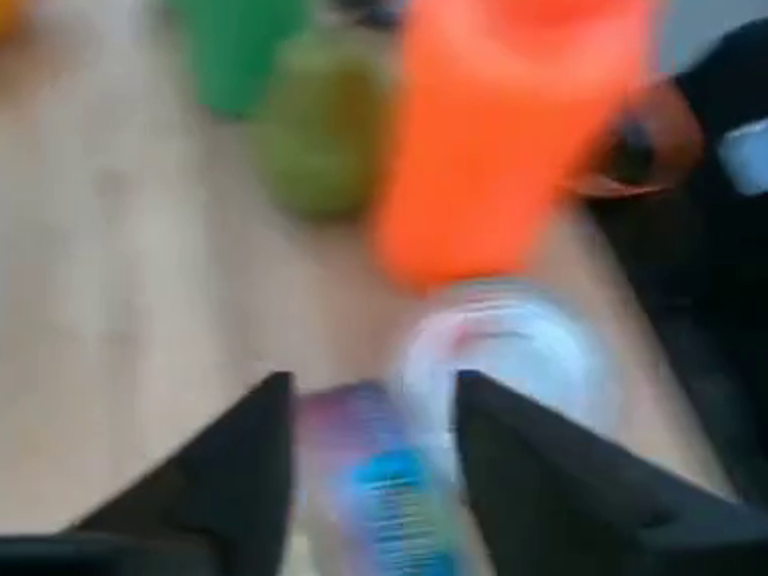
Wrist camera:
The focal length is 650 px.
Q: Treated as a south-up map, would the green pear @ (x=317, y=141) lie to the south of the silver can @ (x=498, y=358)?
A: yes
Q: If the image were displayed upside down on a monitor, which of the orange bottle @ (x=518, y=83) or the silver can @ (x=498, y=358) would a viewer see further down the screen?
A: the orange bottle
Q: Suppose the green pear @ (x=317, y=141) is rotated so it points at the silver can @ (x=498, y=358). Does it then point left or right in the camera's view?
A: right
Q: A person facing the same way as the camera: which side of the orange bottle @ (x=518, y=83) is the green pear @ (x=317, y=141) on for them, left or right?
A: left
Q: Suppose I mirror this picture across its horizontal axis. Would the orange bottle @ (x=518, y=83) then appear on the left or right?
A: right
